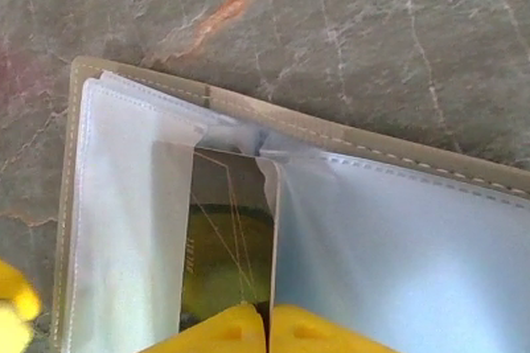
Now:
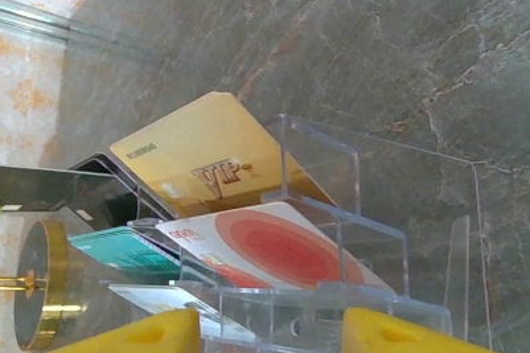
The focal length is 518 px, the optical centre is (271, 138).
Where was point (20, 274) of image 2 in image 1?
out of view
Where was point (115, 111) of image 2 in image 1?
out of view
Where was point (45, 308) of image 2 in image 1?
out of view
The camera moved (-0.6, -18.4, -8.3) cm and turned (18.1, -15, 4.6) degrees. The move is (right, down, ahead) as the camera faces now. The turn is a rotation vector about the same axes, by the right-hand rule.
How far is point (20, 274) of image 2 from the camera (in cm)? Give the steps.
In image 1: out of view, so can't triangulate
Estimated depth ~ 66.7 cm
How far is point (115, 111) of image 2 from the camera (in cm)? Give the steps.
In image 1: out of view, so can't triangulate
Estimated depth ~ 54.6 cm
